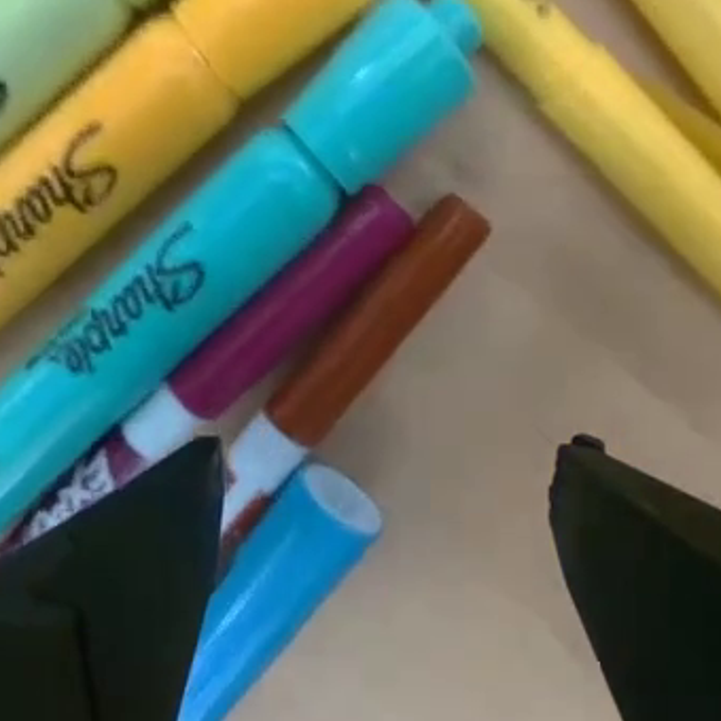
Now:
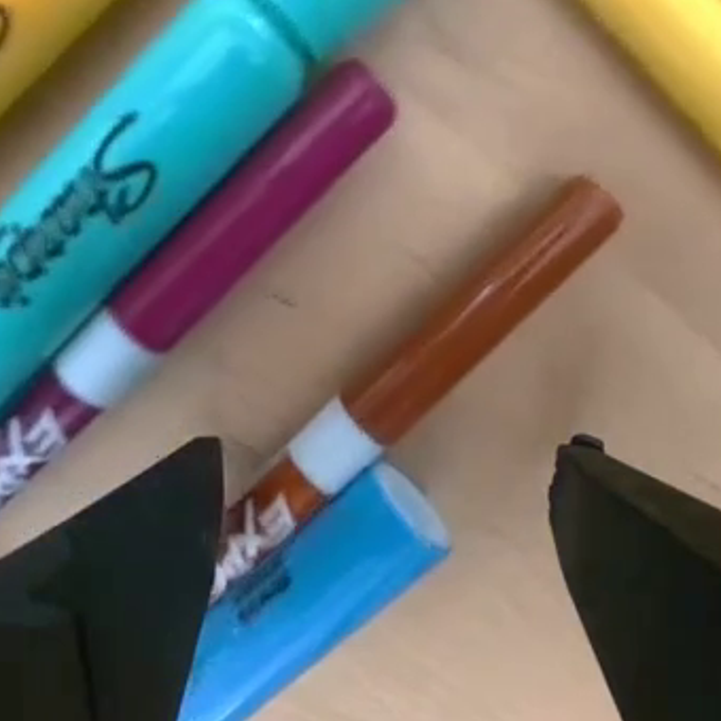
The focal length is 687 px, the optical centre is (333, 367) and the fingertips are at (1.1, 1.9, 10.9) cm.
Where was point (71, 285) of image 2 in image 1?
[133, 359]
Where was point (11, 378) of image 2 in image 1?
[88, 436]
